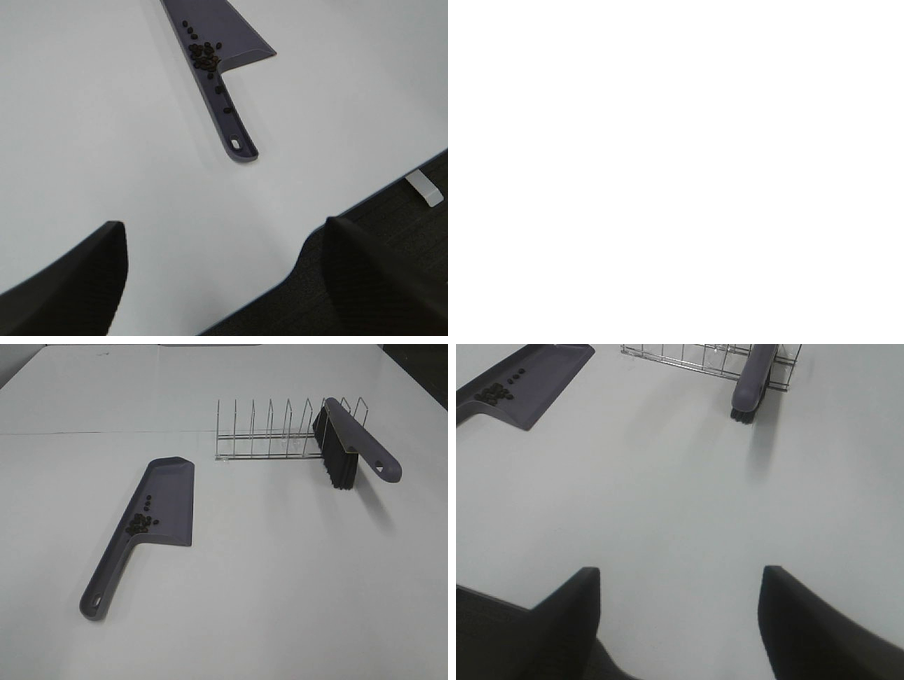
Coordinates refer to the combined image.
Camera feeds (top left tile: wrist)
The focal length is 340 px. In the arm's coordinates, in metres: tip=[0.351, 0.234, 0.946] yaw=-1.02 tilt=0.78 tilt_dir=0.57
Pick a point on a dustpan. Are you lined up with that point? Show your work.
Dustpan: at (224, 35)
Spot straight below the gripper: (221, 284)
Gap right in the image ~ 0.001 m
Gap up in the image ~ 0.308 m
Image right, in the arm's axes = (cos(yaw), sin(yaw)) = (cos(-1.02), sin(-1.02)) = (0.523, -0.852)
Image up, in the arm's axes = (-sin(yaw), cos(yaw)) = (0.852, 0.523)
Move = gap right * image right + gap up * image up = 0.001 * (0.523, -0.852) + 0.308 * (0.852, 0.523) = (0.263, 0.160) m
New position = tip + move = (0.351, 0.234) + (0.263, 0.160) = (0.614, 0.394) m
Length of the move = sqrt(0.263**2 + 0.160**2) = 0.308 m
Lined up (within 0.02 m)? 0.308 >= 0.02, so no
